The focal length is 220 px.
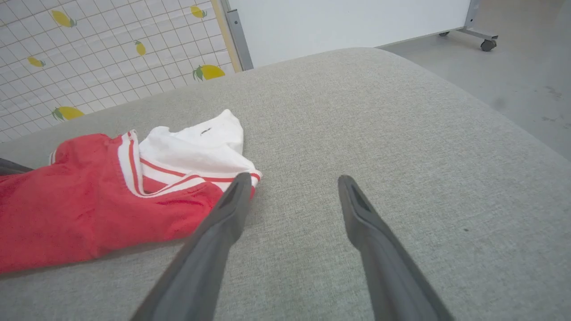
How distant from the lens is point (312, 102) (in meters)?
0.269

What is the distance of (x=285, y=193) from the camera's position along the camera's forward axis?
178mm

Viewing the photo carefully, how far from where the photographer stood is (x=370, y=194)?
16.9 centimetres

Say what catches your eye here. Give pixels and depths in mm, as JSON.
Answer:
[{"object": "wheeled white panel", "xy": [357, 22], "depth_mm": 1014}]

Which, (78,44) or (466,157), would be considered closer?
(466,157)

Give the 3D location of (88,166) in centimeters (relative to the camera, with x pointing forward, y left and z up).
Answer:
(20.0, 18.6, -0.6)

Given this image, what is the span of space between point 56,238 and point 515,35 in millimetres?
1911

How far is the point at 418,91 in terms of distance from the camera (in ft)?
0.892

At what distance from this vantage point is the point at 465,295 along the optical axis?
11.8 cm

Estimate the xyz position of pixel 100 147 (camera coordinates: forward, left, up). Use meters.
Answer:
(0.219, 0.190, 0.012)

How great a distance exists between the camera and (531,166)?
0.569 ft

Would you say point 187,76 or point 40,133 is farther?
point 187,76

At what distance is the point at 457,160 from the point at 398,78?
0.161m

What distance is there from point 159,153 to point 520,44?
5.607ft

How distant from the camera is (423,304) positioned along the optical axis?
5.5 cm

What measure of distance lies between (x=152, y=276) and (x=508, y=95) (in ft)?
3.949

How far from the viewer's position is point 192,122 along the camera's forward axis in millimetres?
271

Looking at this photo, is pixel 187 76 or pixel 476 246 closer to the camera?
pixel 476 246
